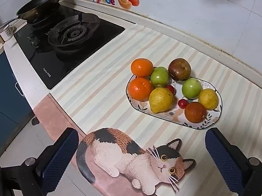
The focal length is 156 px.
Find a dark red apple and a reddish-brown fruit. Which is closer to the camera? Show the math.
Dark red apple: at (179, 69), depth ≈ 39.7 cm
Reddish-brown fruit: at (195, 111), depth ≈ 34.9 cm
Depths: 34.9 < 39.7
Closer: reddish-brown fruit
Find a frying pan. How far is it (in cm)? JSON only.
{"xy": [40, 6], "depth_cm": 60.1}
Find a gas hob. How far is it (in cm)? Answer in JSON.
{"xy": [71, 40], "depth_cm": 57.2}
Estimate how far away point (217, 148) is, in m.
0.088
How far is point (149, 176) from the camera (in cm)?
31.9
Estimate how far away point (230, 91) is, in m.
0.438
